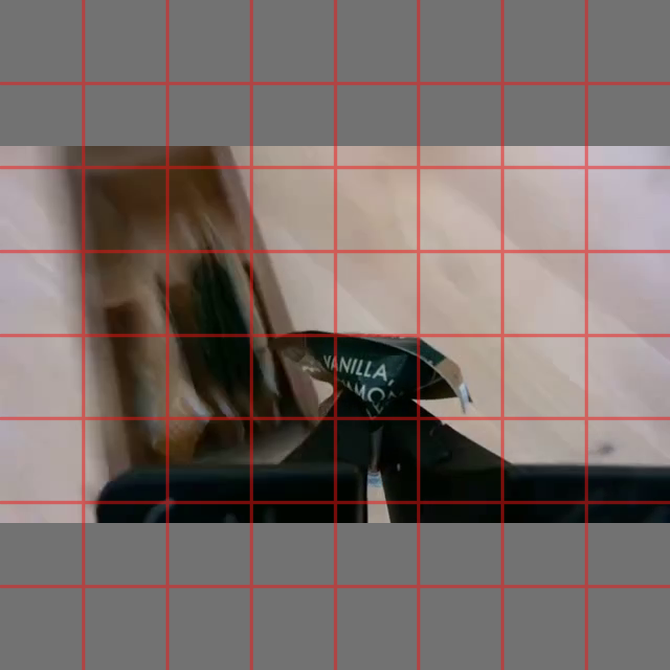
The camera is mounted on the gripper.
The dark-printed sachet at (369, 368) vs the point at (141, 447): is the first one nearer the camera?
yep

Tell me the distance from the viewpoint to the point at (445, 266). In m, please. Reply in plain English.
The depth is 0.196 metres.

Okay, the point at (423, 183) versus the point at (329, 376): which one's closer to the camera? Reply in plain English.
The point at (329, 376) is closer.

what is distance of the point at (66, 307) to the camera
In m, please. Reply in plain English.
About 0.189 metres from the camera.

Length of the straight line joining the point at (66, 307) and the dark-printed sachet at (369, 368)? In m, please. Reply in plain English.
They're about 0.189 metres apart.

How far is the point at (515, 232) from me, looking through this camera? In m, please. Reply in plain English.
Somewhere near 0.202 metres.

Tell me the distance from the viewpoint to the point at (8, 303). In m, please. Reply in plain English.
0.190 metres.

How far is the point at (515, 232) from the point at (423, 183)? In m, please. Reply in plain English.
About 0.064 metres, straight-line.

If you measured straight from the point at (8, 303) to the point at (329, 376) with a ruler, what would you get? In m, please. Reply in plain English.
0.206 metres or so.

